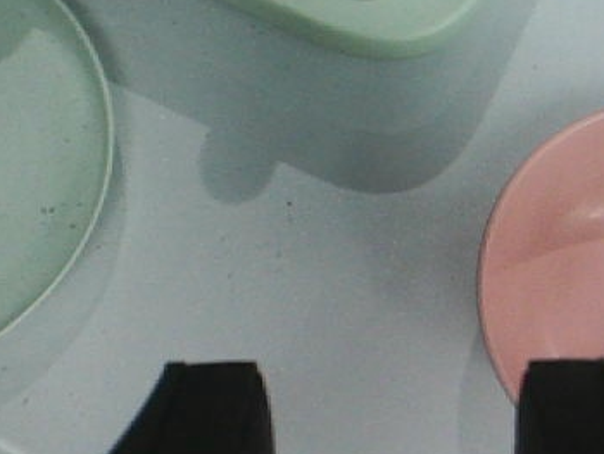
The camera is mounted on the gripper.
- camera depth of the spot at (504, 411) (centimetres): 33.1
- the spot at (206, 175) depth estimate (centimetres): 35.9
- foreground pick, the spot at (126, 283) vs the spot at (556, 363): spot at (556, 363)
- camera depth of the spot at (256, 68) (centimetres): 36.6
